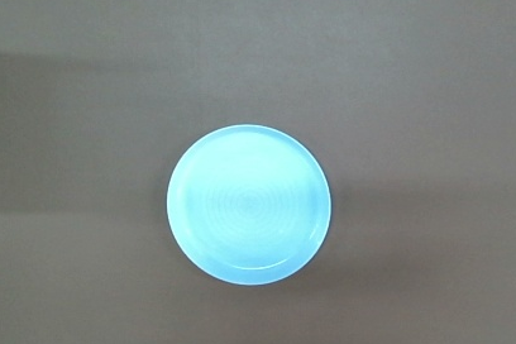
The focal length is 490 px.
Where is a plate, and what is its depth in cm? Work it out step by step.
Position in the image: (249, 202)
Opposite edges: (190, 146), (307, 262)
Size in the image = √((307 - 190)² + (262 - 146)²) = 165 px
Real size ≈ 18.9 cm
Distance from the camera = focal length × real size / size in the image = 490 × 18.9 / 165 = 56.1 cm
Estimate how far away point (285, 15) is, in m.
0.523
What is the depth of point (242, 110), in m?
0.548
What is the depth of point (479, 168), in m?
0.562
